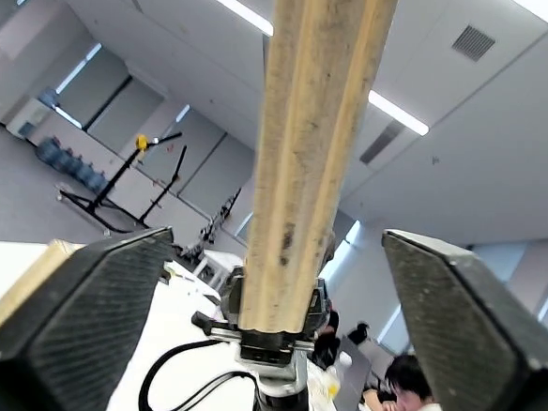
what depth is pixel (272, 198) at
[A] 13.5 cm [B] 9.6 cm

[A]

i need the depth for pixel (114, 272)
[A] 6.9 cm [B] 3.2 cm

[A]

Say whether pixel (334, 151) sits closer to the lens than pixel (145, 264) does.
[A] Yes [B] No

[B]

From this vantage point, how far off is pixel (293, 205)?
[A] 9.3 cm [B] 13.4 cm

[B]

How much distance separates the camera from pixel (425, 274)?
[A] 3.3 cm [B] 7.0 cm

[B]

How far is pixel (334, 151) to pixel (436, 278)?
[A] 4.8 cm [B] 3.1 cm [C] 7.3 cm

[C]

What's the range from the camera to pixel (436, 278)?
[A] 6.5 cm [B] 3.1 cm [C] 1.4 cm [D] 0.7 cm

[A]

